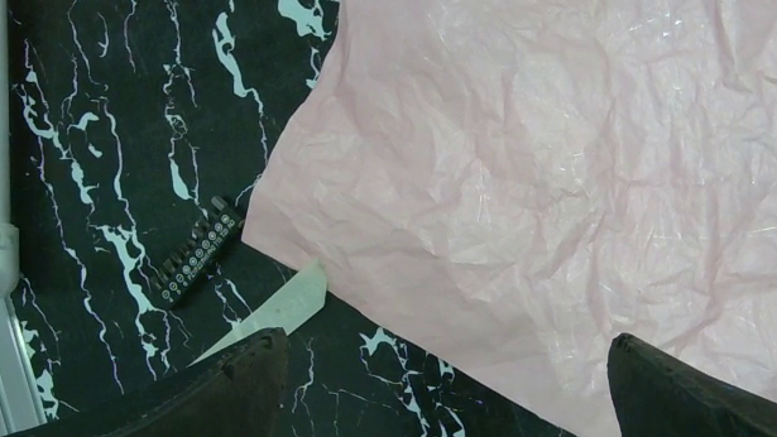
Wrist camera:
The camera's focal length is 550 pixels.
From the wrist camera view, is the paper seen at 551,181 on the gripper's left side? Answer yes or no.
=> no
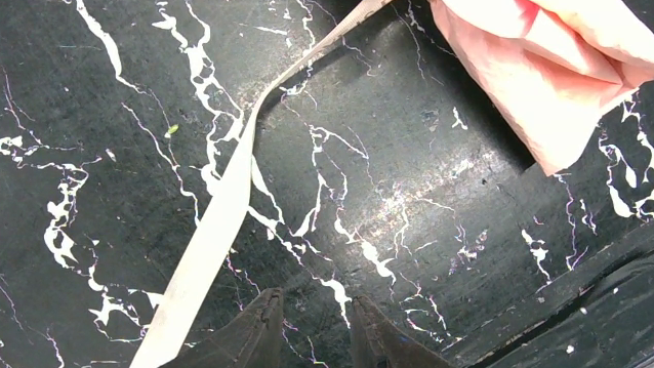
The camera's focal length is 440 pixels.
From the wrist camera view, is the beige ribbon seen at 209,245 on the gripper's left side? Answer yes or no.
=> yes
